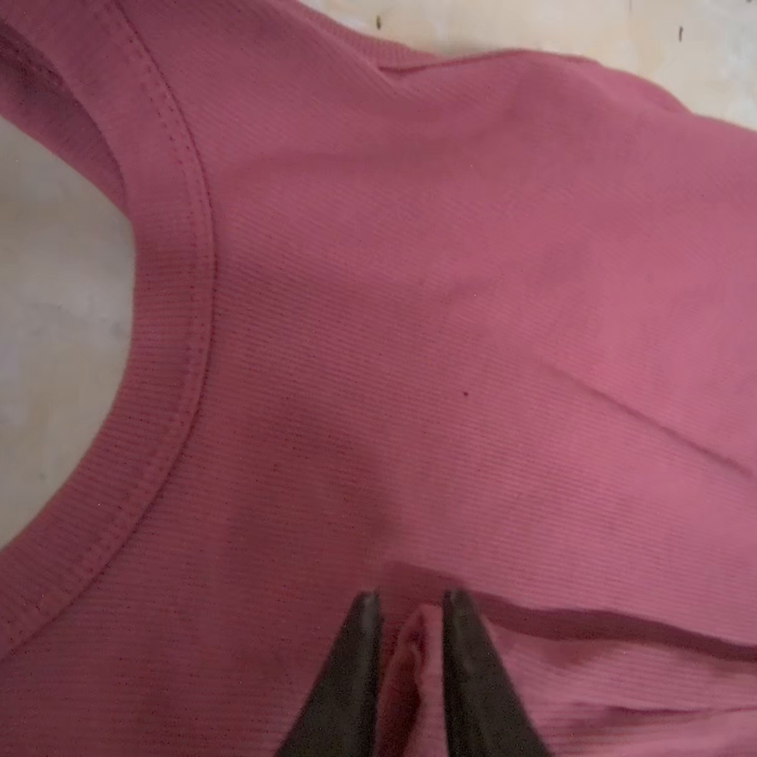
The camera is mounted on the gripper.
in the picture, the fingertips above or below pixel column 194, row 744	above
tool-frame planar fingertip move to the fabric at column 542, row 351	right by 0.04 meters; up by 0.04 meters
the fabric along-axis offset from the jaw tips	0.06 meters
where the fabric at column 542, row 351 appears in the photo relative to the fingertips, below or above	above
